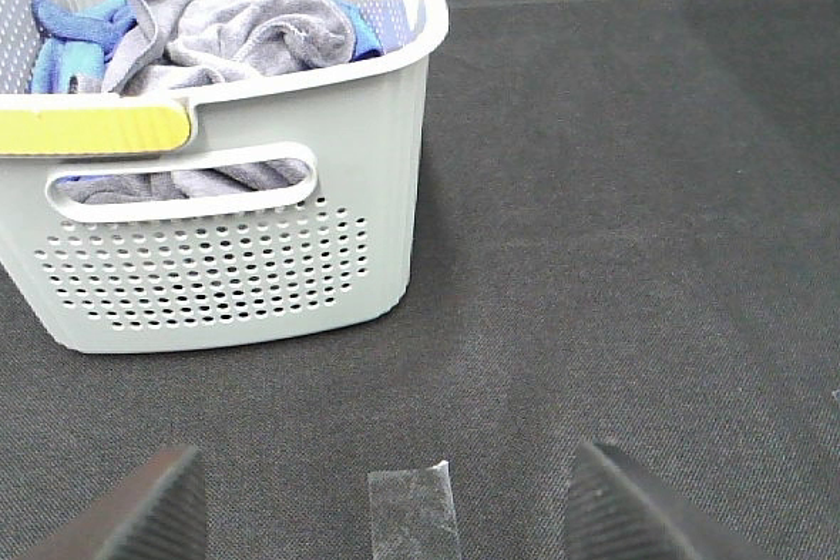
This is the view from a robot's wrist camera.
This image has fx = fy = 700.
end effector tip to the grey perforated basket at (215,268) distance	10.8 in
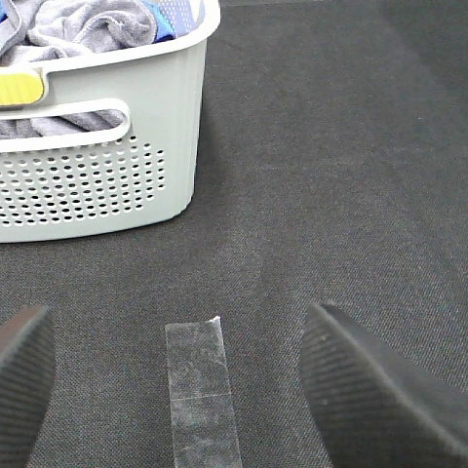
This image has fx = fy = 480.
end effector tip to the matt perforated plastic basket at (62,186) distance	10.8 in
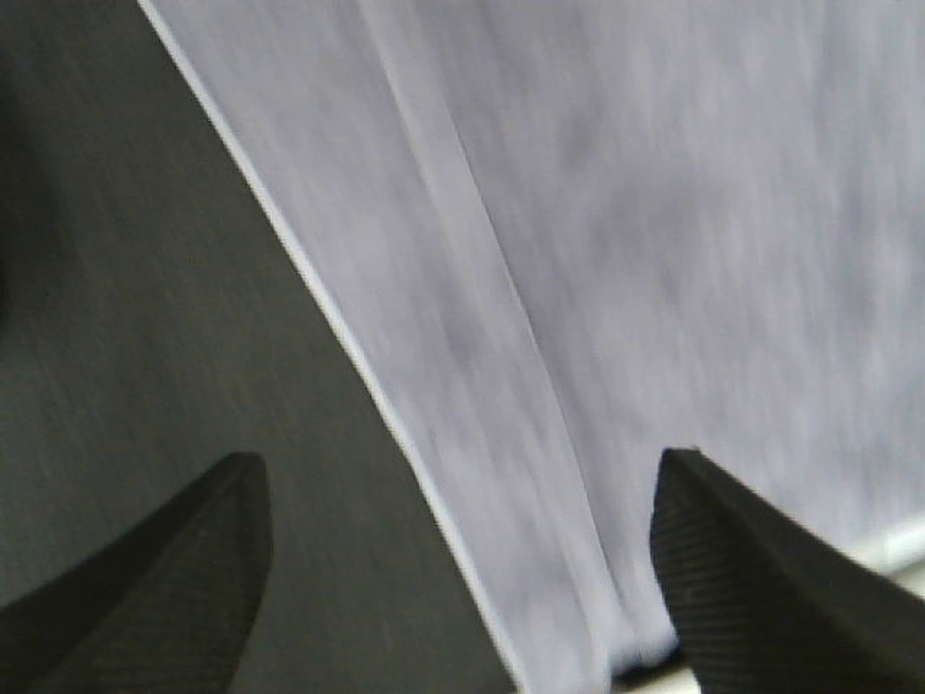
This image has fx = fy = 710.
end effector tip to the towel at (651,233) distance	7.9 in
